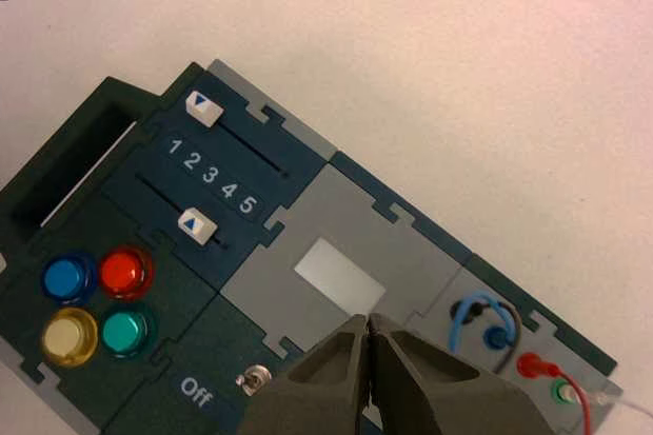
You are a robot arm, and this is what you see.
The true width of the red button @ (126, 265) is 28 millimetres.
